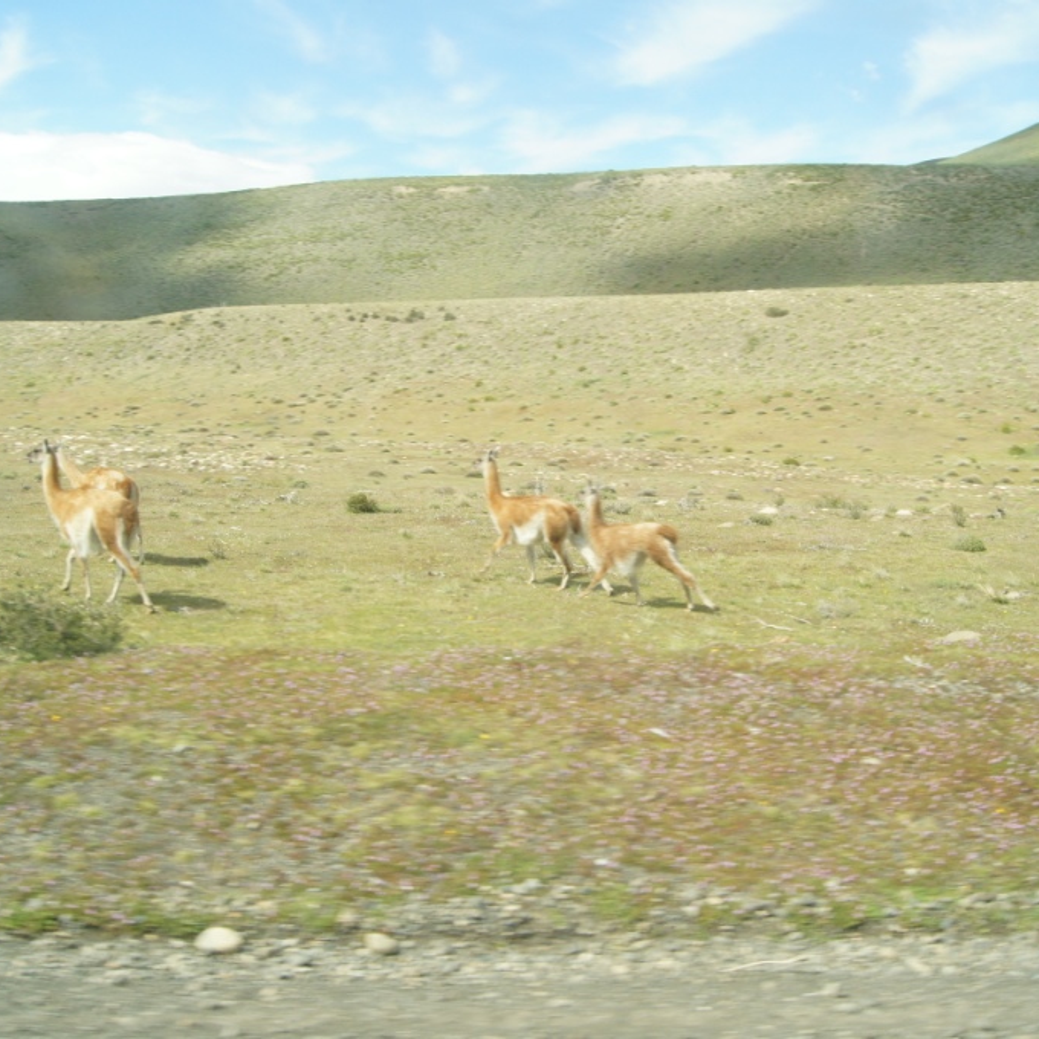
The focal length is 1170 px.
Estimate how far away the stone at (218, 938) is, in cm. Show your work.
Endpoints: (194, 940), (244, 940)
Physical span ≈ 19.7 cm
Apparent span = 244 - 194 = 50 px
Distance = focal length · physical span / apparent span = 1170 · 19.7 / 50 = 461.0 cm
